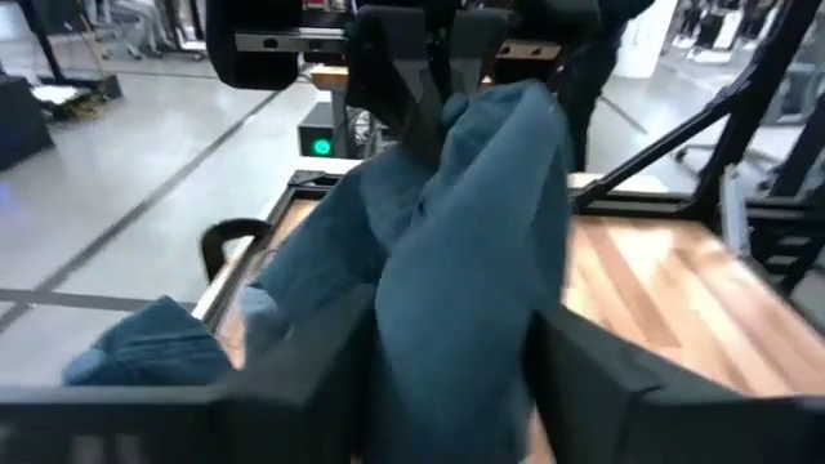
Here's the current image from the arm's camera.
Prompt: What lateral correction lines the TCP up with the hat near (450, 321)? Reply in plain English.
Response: Something like 0.1 inches to the left.

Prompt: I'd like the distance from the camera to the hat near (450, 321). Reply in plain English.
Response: Maybe 3.5 inches.

